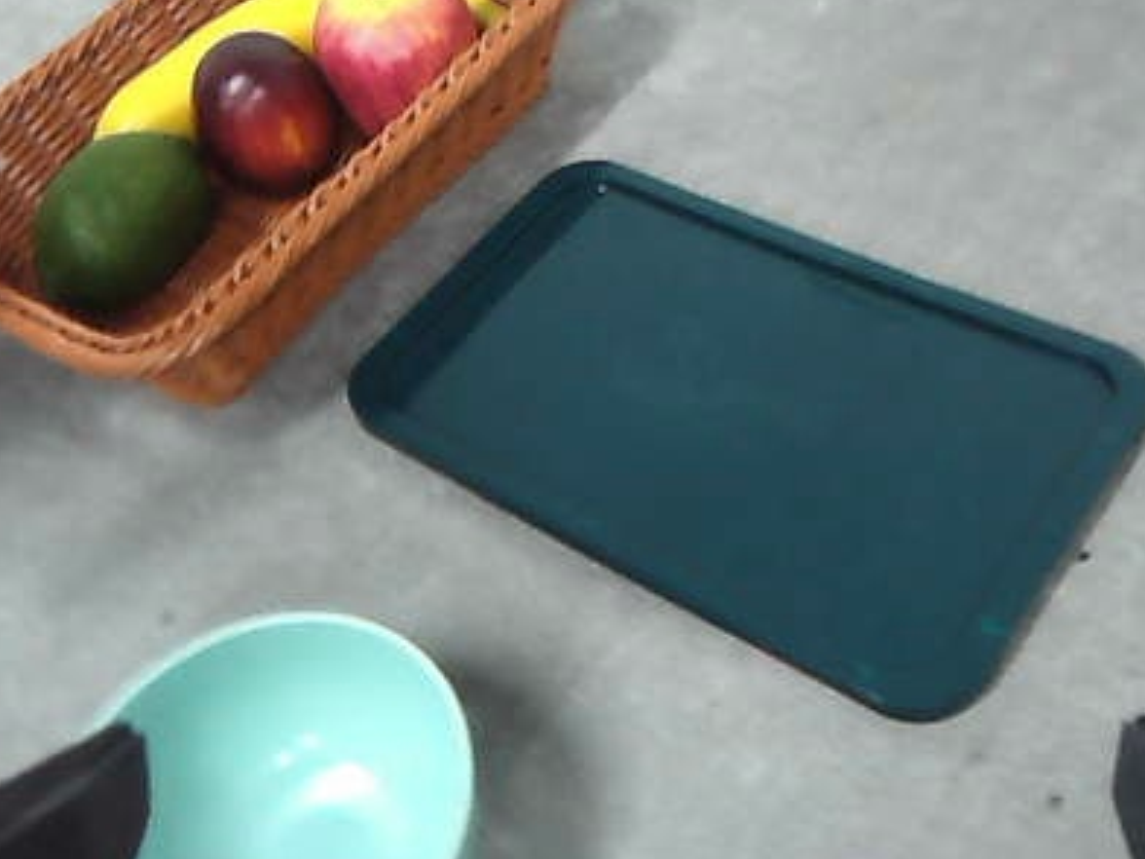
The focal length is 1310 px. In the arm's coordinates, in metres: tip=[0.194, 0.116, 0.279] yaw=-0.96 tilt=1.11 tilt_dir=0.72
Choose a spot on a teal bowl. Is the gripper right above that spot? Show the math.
Teal bowl: pixel (290, 828)
Spot straight below the gripper: below the picture
Gap right in the picture ≈ -0.152 m
Gap up in the picture ≈ 0.118 m
Picture right, in the arm's axes = (cos(yaw), sin(yaw)) = (cos(-0.96), sin(-0.96)) = (0.574, -0.819)
Picture up, in the arm's axes = (-sin(yaw), cos(yaw)) = (0.819, 0.574)
Move = gap right × picture right + gap up × picture up = -0.152 × (0.574, -0.819) + 0.118 × (0.819, 0.574) = (0.009, 0.192) m
New position = tip + move = (0.194, 0.116) + (0.009, 0.192) = (0.203, 0.308) m
Length of the move = √(0.009² + 0.192²) = 0.192 m
Lined up (within 0.02 m)? 0.192 ≥ 0.02, so no
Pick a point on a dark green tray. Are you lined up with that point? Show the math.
Dark green tray: pixel (760, 430)
Spot straight below the gripper: below the picture
Gap right in the picture ≈ -0.001 m
Gap up in the picture ≈ 0.257 m
Picture right, in the arm's axes = (cos(yaw), sin(yaw)) = (cos(-0.96), sin(-0.96)) = (0.574, -0.819)
Picture up, in the arm's axes = (-sin(yaw), cos(yaw)) = (0.819, 0.574)
Move = gap right × picture right + gap up × picture up = -0.001 × (0.574, -0.819) + 0.257 × (0.819, 0.574) = (0.210, 0.148) m
New position = tip + move = (0.194, 0.116) + (0.210, 0.148) = (0.404, 0.264) m
Length of the move = √(0.210² + 0.148²) = 0.257 m
Lined up (within 0.02 m)? 0.257 ≥ 0.02, so no
